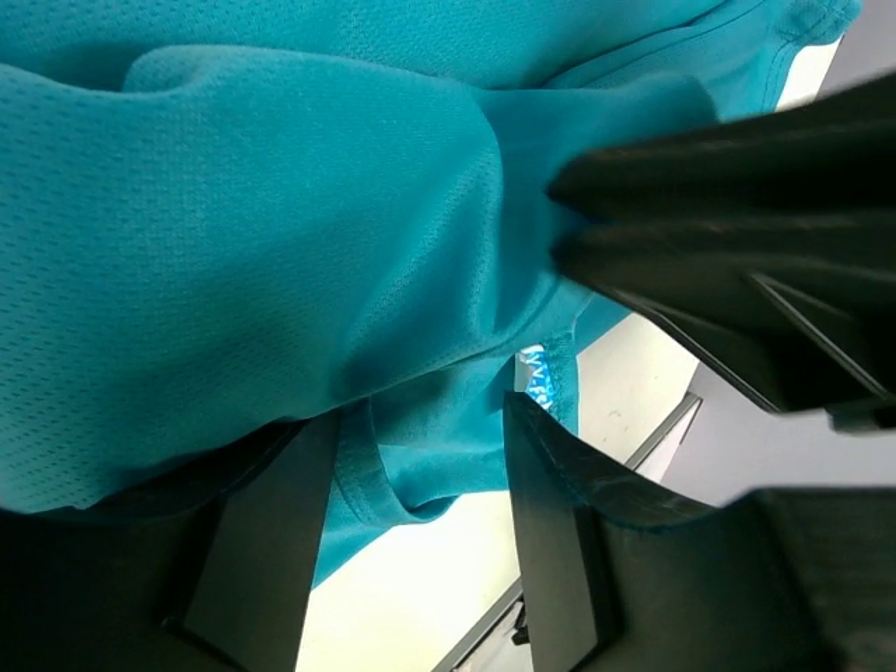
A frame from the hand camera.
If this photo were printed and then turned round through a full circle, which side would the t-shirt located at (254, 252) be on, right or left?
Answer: left
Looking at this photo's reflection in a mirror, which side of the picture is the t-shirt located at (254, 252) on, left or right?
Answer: right
